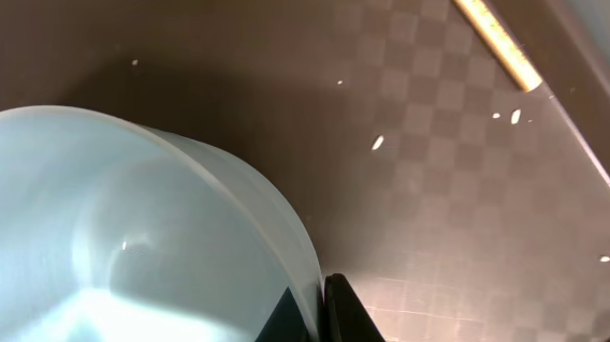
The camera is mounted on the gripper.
Looking through the camera, point column 510, row 235 is about 14.5 cm away.
Relative to the camera, point column 37, row 50 sits at a depth of 13.8 cm.
Relative to the camera, point column 299, row 60 sits at a depth of 14.2 cm.
